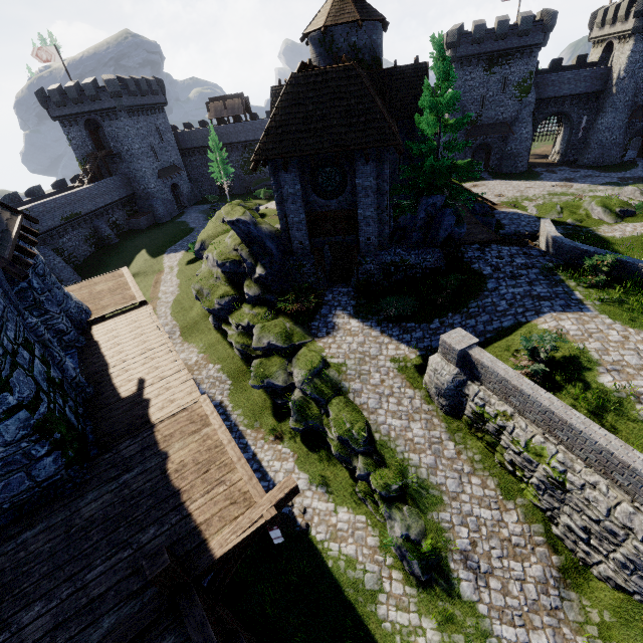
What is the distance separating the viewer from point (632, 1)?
122ft

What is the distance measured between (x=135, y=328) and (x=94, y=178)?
44.5 meters

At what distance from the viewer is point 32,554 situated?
624 cm

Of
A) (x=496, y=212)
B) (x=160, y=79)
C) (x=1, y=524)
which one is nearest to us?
(x=1, y=524)

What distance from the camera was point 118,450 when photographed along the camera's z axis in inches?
314

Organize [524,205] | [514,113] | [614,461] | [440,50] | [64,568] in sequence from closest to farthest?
[64,568] < [614,461] < [440,50] < [524,205] < [514,113]

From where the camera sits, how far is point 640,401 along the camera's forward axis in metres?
9.27

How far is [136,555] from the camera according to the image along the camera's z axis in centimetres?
600

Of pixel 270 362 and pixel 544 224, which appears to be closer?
pixel 270 362

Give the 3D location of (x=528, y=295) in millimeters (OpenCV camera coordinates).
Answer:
(9105, -1124, 14109)

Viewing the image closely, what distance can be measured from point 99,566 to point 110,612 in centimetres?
88

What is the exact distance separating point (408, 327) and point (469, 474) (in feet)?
22.6

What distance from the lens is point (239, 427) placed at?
50.8ft

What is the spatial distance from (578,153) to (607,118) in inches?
230

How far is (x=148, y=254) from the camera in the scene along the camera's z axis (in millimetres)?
36719

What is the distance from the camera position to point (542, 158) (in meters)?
52.8

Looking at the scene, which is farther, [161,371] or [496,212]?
[496,212]

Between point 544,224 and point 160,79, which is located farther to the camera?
point 160,79

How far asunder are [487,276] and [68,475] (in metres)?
17.5

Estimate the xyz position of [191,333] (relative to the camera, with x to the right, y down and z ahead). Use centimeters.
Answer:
(-899, 80, 2222)

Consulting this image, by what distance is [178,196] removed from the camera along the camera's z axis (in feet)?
172

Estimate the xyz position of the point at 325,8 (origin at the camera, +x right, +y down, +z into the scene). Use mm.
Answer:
(247, -22024, 22625)

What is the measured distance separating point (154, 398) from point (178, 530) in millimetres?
4268
